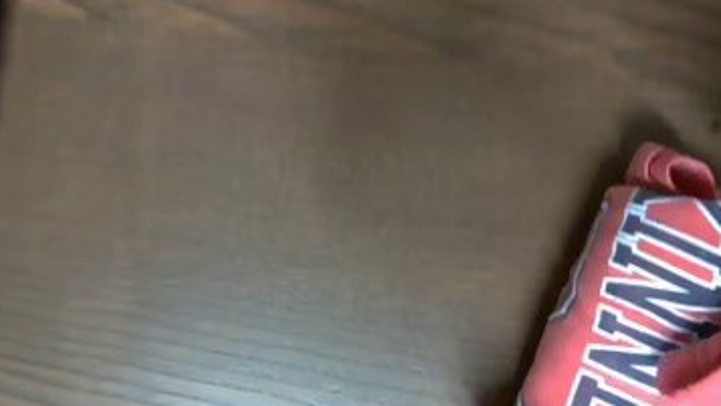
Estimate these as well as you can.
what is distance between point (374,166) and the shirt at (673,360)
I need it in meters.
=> 0.140 meters
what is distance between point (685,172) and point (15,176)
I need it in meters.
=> 0.282 meters
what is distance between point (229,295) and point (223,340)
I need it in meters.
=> 0.020 meters
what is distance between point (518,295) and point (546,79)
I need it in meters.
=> 0.097 meters
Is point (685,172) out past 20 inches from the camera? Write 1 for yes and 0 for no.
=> 0
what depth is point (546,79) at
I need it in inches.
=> 11.9 inches
